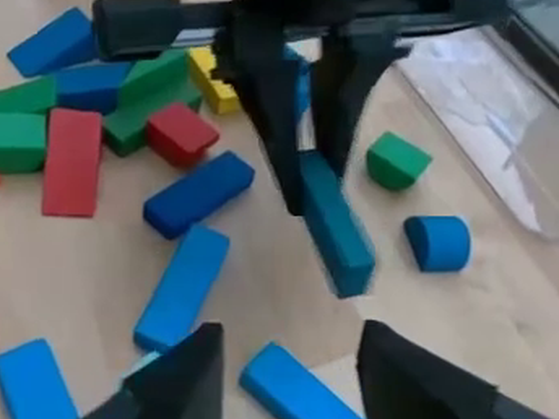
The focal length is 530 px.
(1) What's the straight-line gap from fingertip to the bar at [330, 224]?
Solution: 4.7 in
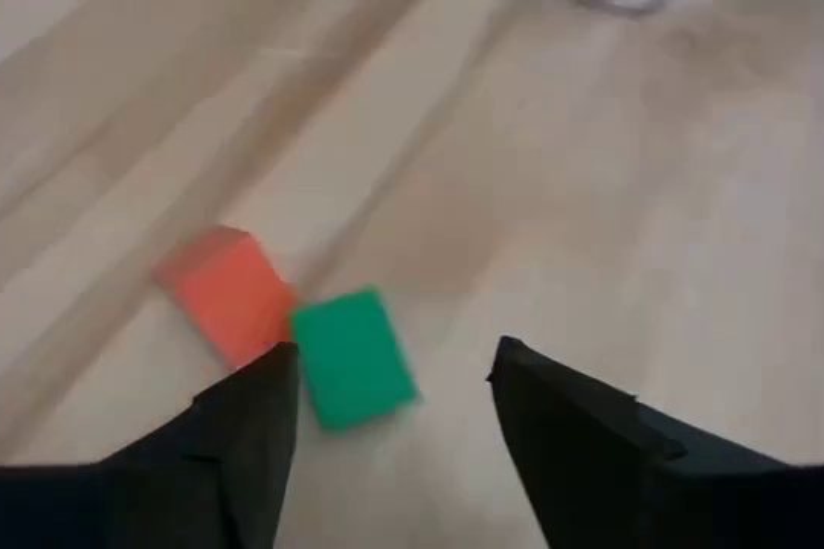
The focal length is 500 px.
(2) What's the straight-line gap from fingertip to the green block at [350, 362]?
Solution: 1.6 in
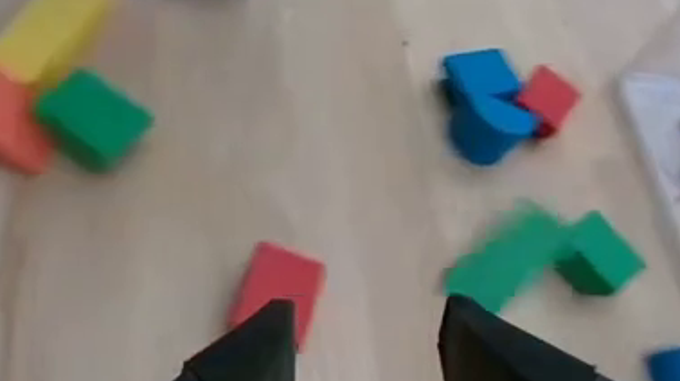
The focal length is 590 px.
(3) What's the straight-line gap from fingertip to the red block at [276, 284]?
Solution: 4.9 in
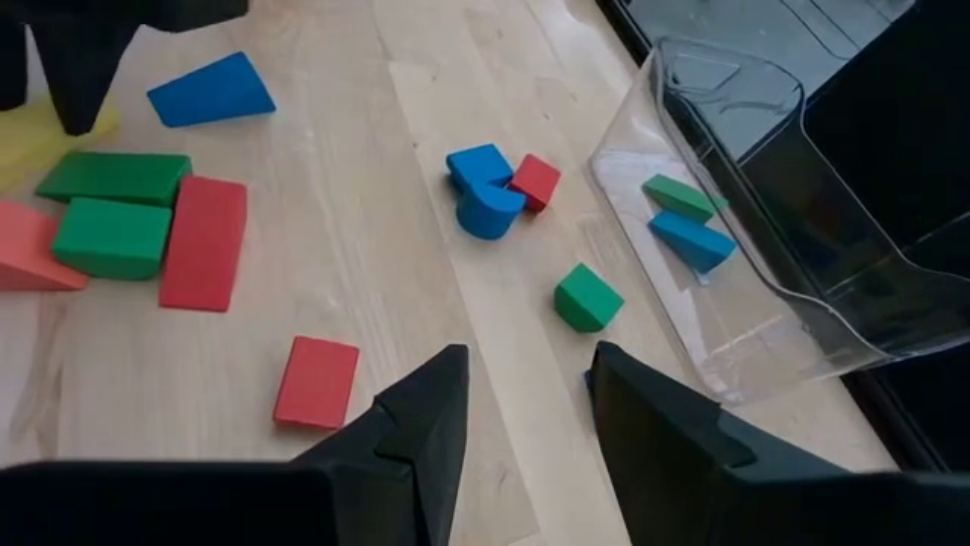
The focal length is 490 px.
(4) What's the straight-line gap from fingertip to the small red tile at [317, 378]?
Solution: 5.6 in
